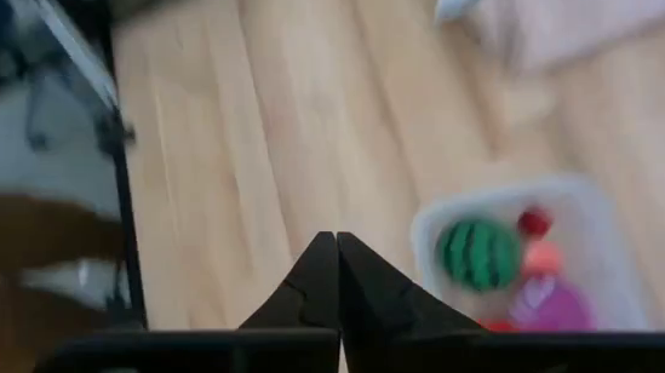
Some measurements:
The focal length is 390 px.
Input: Find the distance between the tub at column 597, row 262 and the camera. Use m.
Output: The estimated depth of the tub at column 597, row 262 from the camera is 0.301 m.
Input: Not the length, the width: how wide is the green ball at column 479, row 254 in m?
Output: The green ball at column 479, row 254 is roughly 0.060 m across.
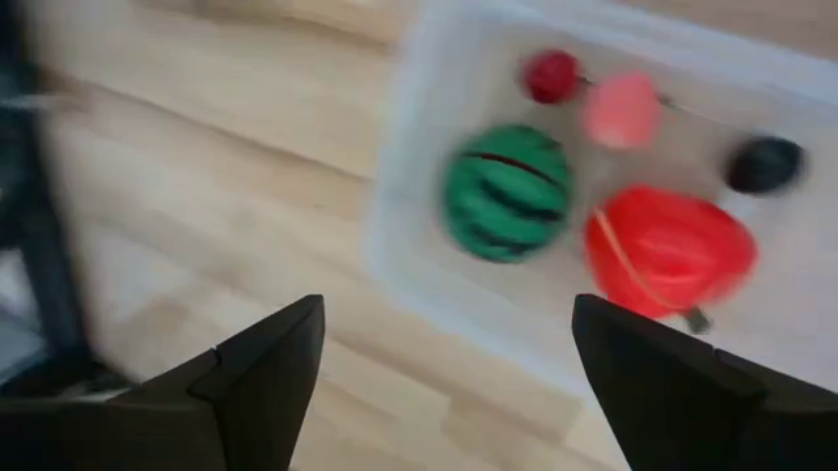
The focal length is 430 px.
Input: Find the distance between the striped ball at column 506, row 192 and the camera. Use m.
Output: The estimated depth of the striped ball at column 506, row 192 from the camera is 0.166 m.
Input: Not the length, the width: how wide is the striped ball at column 506, row 192 in m?
Output: The striped ball at column 506, row 192 is roughly 0.052 m across.
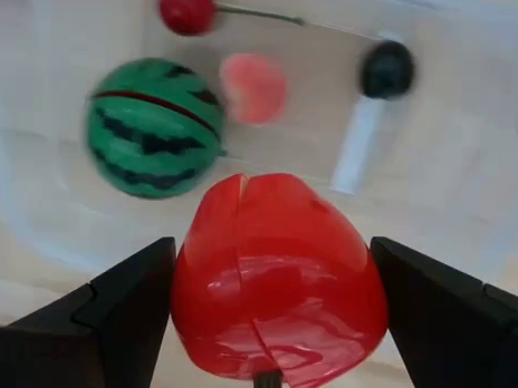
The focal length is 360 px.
Input: Find the distance between the green striped ball at column 155, row 127 and the camera. Use m.
Output: The estimated depth of the green striped ball at column 155, row 127 from the camera is 0.136 m.
Input: Not the length, the width: how wide is the green striped ball at column 155, row 127 in m?
Output: The green striped ball at column 155, row 127 is roughly 0.054 m across.
